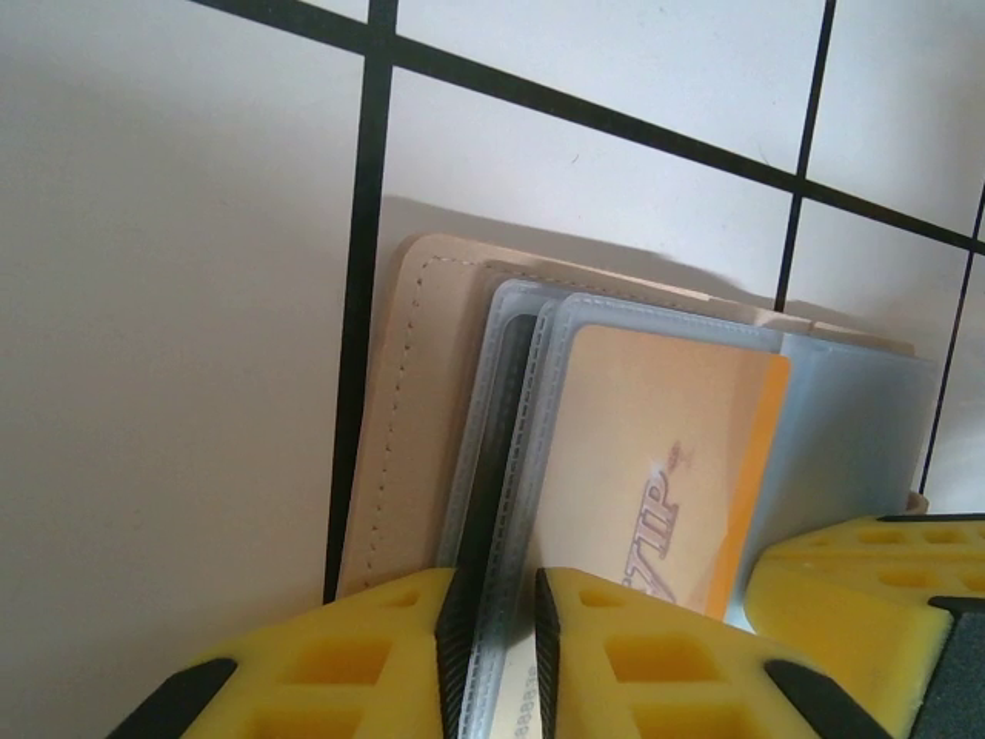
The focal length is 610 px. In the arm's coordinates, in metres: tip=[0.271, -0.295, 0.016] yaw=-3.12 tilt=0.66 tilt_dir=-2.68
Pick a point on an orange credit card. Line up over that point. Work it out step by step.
Orange credit card: at (654, 462)
Going straight down, the gripper lands at: (498, 594)
Offset right in the image ≈ 0.032 m
Offset up in the image ≈ 0.015 m
Image right, in the arm's axes = (cos(yaw), sin(yaw)) = (cos(-3.12), sin(-3.12)) = (-1.000, -0.022)
Image up, in the arm's axes = (-sin(yaw), cos(yaw)) = (0.022, -1.000)
Move = offset right × image right + offset up × image up = 0.032 × (-1.000, -0.022) + 0.015 × (0.022, -1.000) = (-0.032, -0.016) m
Goal = tip + move = (0.271, -0.295) + (-0.032, -0.016) = (0.239, -0.311) m
Length of the move = √((-0.032)² + (-0.016)²) = 0.036 m
Lined up to begin with (within 0.02 m)? 0.036 ≥ 0.02, so no
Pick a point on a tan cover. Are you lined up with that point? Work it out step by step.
Tan cover: at (404, 401)
Going straight down, the gripper lands at: (498, 594)
Offset right in the image ≈ -0.011 m
Offset up in the image ≈ 0.031 m
Image right, in the arm's axes = (cos(yaw), sin(yaw)) = (cos(-3.12), sin(-3.12)) = (-1.000, -0.022)
Image up, in the arm's axes = (-sin(yaw), cos(yaw)) = (0.022, -1.000)
Move = offset right × image right + offset up × image up = -0.011 × (-1.000, -0.022) + 0.031 × (0.022, -1.000) = (0.012, -0.031) m
Goal = tip + move = (0.271, -0.295) + (0.012, -0.031) = (0.283, -0.326) m
Length of the move = √(0.012² + (-0.031)²) = 0.033 m
Lined up (within 0.02 m)? 0.033 ≥ 0.02, so no
